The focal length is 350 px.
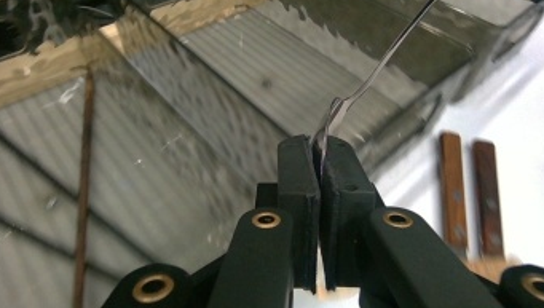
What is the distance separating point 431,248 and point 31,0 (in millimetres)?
314

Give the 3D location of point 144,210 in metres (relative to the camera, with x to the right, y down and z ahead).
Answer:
(-0.082, 0.036, 0.227)

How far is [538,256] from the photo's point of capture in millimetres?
221

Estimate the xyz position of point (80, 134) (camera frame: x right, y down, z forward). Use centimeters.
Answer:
(-14.4, -1.5, 26.2)

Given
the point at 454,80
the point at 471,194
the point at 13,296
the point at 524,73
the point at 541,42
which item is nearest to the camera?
the point at 13,296

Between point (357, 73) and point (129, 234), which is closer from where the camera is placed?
point (129, 234)

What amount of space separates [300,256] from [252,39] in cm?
30.5

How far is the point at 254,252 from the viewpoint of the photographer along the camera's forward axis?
6.4cm

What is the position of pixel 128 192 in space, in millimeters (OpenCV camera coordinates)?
(-96, 25, 234)

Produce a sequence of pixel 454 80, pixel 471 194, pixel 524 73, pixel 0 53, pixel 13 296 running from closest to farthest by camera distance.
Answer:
1. pixel 13 296
2. pixel 454 80
3. pixel 471 194
4. pixel 0 53
5. pixel 524 73

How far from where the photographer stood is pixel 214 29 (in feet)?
1.18

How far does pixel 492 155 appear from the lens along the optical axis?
25.8 centimetres

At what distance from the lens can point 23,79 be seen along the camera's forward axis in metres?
0.28

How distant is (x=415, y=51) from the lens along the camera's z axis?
0.26 meters

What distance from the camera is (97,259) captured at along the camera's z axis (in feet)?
0.68

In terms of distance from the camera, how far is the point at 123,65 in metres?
0.21

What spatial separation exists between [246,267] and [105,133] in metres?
0.24

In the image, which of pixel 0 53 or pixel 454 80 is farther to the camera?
pixel 0 53

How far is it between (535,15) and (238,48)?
26.6cm

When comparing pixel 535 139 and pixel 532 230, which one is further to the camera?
pixel 535 139

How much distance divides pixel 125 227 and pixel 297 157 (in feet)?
0.53

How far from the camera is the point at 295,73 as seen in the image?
0.32 m

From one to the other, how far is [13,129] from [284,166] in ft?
0.86
